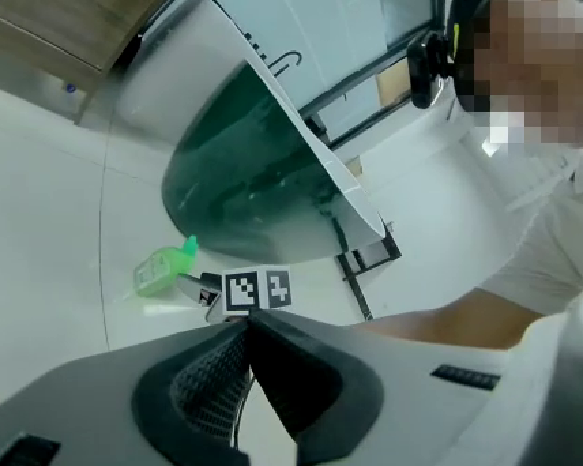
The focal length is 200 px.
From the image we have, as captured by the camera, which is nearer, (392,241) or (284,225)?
(284,225)

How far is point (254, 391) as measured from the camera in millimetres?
602

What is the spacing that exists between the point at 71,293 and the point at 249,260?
2.358 feet

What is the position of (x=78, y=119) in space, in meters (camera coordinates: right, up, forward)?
(-0.634, 0.341, 0.357)

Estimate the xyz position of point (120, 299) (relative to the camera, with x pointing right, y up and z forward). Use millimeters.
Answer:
(-386, -167, 368)

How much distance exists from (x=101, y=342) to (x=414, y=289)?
3353 mm

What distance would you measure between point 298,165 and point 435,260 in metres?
3.121

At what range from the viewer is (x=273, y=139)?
407 mm

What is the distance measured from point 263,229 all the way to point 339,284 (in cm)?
213.7

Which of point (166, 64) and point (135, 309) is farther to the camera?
point (166, 64)

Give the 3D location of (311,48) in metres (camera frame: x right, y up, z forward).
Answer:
(0.231, 1.480, 1.317)

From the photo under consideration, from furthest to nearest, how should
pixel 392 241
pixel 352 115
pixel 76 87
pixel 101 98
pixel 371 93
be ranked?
pixel 392 241 > pixel 352 115 > pixel 371 93 > pixel 101 98 > pixel 76 87

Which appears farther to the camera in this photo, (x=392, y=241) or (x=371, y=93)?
(x=392, y=241)

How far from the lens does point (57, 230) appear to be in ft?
0.899

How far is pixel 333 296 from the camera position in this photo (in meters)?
2.030

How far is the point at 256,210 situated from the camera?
0.553 meters

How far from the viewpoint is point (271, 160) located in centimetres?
43.7

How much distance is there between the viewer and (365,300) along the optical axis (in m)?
3.035

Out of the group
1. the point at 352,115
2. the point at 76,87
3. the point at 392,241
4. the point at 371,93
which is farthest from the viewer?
the point at 392,241

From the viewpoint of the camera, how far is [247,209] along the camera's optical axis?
553mm

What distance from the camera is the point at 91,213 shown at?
367 mm

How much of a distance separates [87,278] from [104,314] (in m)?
0.087

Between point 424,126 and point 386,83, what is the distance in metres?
0.930
